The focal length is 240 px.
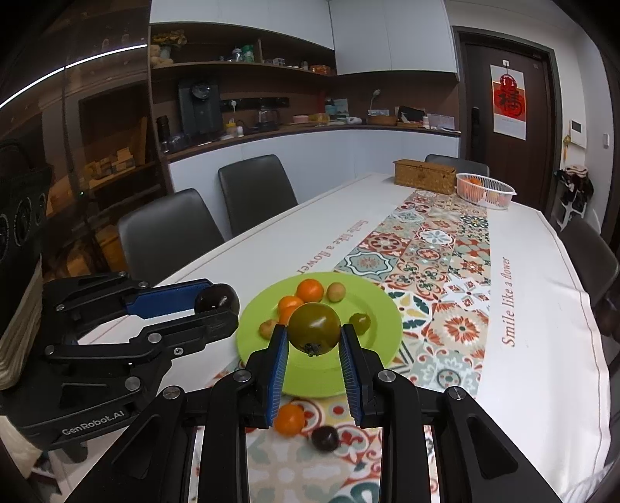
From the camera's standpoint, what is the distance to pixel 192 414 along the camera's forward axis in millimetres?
60

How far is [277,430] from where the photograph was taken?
7.63 inches

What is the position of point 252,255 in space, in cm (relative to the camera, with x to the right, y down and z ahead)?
(-13.7, -2.6, 52.2)

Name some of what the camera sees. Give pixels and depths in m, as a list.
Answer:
- small green fruit [360,323]: 0.295 m
- dark plum [324,438]: 0.180 m
- green tomato [315,327]: 0.112 m
- tan fruit [335,291]: 0.352 m
- plate [382,310]: 0.323 m

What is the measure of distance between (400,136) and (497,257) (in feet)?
5.210

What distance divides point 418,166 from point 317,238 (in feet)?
1.954

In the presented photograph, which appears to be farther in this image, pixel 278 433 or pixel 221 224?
pixel 221 224

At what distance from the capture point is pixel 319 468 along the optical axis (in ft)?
0.550

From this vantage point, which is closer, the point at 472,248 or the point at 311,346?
the point at 311,346

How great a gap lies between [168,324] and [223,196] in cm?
107.6

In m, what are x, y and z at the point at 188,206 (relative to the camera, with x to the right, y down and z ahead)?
(-0.483, -0.232, 0.812)

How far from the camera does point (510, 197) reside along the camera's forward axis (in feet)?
2.104

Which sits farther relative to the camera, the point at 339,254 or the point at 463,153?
the point at 463,153

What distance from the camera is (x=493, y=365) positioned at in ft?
0.749

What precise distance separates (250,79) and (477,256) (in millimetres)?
1797

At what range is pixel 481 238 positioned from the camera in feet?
1.667

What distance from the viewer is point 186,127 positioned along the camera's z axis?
1066 millimetres

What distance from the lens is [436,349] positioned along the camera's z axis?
272 millimetres
